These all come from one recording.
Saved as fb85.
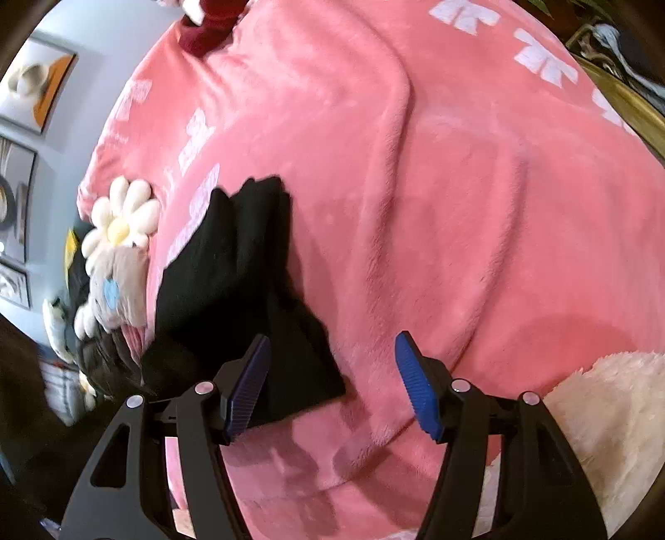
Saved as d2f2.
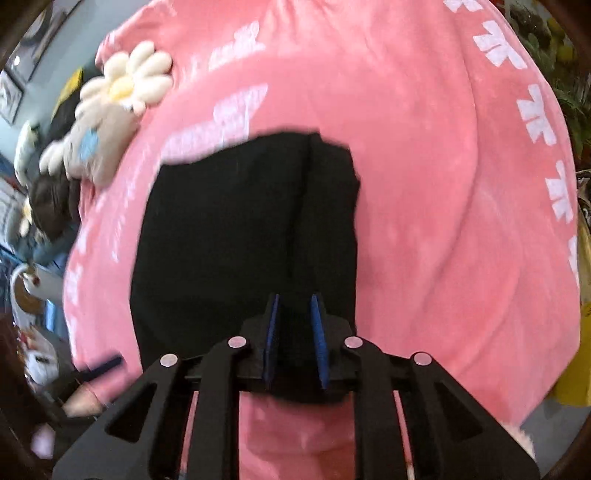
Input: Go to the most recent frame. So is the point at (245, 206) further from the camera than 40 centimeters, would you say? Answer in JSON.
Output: {"answer": false}
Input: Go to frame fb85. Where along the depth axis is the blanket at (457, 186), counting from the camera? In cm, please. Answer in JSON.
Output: {"answer_cm": 16.7}
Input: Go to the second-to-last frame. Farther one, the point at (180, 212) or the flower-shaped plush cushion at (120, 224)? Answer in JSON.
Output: {"answer": "flower-shaped plush cushion at (120, 224)"}
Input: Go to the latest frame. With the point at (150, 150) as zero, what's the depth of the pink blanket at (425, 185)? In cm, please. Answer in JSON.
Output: {"answer_cm": -19.3}
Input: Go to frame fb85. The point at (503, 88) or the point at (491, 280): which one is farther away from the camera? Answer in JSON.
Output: {"answer": "point at (503, 88)"}
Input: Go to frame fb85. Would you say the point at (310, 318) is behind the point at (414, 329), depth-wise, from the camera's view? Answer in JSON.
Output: {"answer": true}
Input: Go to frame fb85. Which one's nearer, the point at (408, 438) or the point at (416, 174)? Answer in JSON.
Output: {"answer": "point at (408, 438)"}
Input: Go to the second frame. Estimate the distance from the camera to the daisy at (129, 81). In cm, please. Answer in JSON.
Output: {"answer_cm": 61.3}
